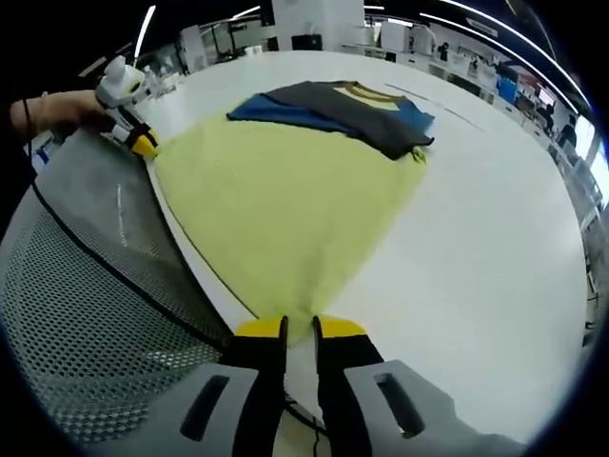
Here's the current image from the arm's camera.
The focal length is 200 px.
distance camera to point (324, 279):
13.4 cm
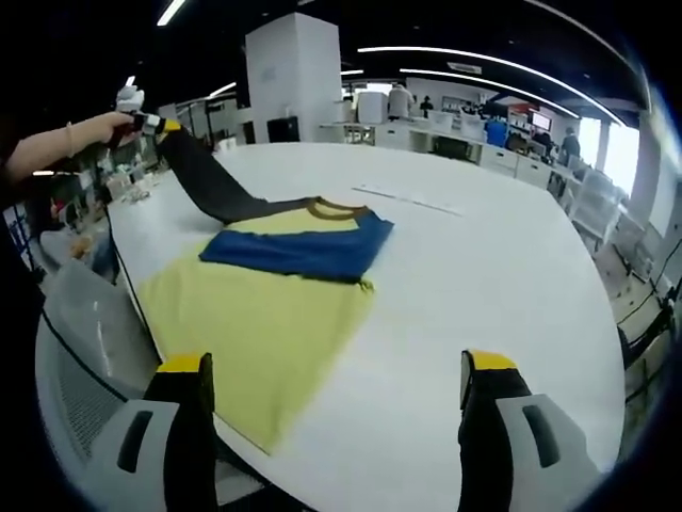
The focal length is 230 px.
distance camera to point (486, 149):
166.2 cm
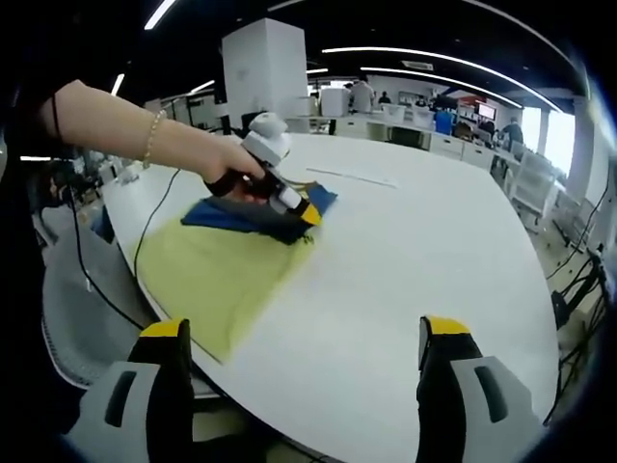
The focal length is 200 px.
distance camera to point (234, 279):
28.3 cm
